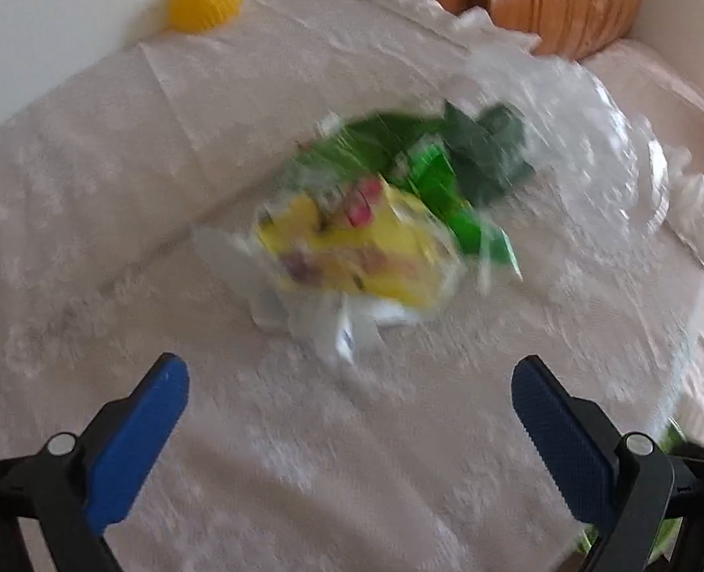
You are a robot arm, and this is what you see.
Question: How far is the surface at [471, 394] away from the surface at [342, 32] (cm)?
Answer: about 35.9 centimetres

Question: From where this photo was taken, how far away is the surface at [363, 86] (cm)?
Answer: about 30.9 centimetres

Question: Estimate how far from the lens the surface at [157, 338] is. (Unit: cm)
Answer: about 20.7 centimetres

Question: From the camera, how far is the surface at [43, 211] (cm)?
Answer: about 23.6 centimetres

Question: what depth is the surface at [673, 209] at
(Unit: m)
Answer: about 0.275 metres

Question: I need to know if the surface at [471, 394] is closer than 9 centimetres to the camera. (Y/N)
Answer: N

